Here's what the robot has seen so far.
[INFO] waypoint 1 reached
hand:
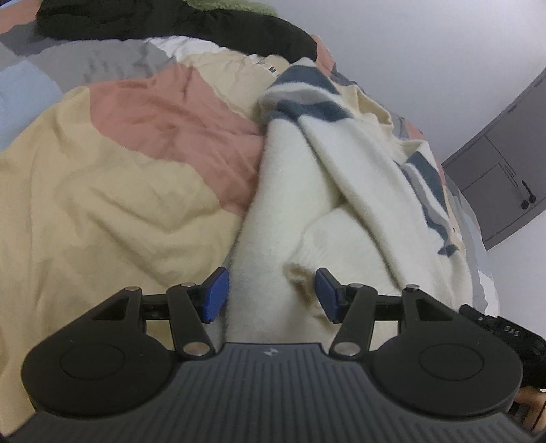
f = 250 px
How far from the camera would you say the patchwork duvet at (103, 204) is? 138 mm
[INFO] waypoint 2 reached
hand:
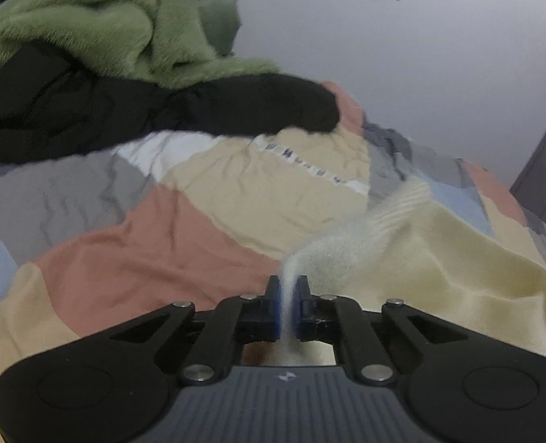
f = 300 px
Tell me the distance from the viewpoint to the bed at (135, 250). 241 mm
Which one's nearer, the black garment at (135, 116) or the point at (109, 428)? the point at (109, 428)
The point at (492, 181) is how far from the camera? 659 mm
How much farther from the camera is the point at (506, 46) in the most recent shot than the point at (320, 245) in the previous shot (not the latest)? 889 mm
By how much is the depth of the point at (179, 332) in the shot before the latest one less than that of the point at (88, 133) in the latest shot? 246 mm
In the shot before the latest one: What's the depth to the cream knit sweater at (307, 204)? 242 mm
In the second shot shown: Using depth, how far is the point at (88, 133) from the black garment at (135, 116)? 71 mm
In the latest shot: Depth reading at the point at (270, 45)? 1536 mm
